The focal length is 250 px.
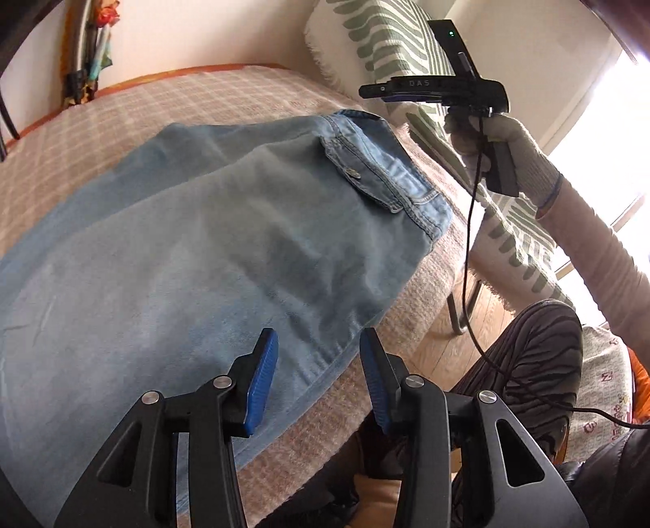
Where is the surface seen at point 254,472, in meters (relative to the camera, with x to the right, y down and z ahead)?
(-0.038, 0.115, 0.103)

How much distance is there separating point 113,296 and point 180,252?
0.06 metres

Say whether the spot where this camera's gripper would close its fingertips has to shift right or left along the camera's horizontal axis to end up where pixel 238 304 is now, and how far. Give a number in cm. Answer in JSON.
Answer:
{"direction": "left", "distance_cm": 5.0}

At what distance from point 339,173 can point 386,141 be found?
0.12 metres

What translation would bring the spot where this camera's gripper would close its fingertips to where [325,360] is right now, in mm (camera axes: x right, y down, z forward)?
(3, 21, 17)

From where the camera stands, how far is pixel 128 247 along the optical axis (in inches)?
5.17

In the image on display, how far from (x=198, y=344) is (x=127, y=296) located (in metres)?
0.06

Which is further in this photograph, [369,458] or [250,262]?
[369,458]

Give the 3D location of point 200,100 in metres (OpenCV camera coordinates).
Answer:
(-0.187, -0.261, 0.287)

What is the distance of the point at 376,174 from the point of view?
23.5cm

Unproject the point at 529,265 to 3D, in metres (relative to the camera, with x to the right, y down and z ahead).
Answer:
(0.419, -0.008, 0.378)

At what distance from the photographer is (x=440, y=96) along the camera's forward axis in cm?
16.6

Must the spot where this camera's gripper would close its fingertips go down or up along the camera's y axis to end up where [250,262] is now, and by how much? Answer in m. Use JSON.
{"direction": "up", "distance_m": 0.040}

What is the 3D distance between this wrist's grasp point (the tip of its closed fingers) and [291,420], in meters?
0.06

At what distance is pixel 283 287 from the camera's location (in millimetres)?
164

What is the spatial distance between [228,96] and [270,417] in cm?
43.3

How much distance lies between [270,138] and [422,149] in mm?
336

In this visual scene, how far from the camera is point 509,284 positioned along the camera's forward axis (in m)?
0.42

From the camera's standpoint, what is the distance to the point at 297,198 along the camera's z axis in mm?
203

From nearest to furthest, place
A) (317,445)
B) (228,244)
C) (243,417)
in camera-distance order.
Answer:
(243,417), (317,445), (228,244)

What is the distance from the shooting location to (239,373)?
0.08m

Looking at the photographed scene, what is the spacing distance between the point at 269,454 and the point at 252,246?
0.14 metres

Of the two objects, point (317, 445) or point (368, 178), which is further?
point (368, 178)

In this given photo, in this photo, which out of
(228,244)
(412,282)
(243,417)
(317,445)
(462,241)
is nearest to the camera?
(243,417)

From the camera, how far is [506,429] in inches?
1.84

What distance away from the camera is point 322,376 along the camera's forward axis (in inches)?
5.63
